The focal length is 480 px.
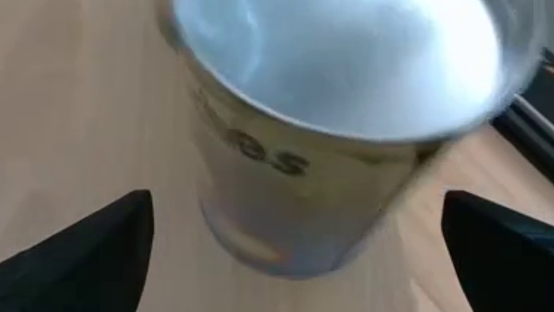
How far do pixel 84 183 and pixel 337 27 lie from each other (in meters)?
0.116

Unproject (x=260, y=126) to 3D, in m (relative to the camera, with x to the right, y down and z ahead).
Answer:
(-0.003, -0.005, 0.087)

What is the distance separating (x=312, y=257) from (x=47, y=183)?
3.86 inches

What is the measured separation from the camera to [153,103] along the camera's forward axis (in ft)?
0.609

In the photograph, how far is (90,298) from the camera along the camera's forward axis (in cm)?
7.5

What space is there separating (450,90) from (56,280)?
0.074 metres

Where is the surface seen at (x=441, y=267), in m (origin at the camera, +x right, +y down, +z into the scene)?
(0.107, 0.072, 0.319)

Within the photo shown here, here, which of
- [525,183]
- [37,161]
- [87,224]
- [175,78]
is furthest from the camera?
[525,183]

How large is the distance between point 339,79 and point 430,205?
268mm

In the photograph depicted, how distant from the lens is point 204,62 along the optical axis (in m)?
0.085

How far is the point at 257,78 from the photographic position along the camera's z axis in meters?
0.087

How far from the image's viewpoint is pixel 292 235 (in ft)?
0.412

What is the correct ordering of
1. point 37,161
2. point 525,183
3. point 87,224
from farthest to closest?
1. point 525,183
2. point 37,161
3. point 87,224

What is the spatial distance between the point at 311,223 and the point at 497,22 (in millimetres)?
61

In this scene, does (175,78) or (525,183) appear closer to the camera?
(175,78)

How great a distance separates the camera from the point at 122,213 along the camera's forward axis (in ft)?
0.298

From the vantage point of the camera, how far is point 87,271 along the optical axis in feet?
0.244

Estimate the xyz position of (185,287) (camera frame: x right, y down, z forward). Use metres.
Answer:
(-0.030, 0.043, 0.157)

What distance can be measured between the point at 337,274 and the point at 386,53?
0.302ft

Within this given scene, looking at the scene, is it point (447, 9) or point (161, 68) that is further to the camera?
point (161, 68)

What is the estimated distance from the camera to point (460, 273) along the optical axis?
0.103m

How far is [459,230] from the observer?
10.3 cm
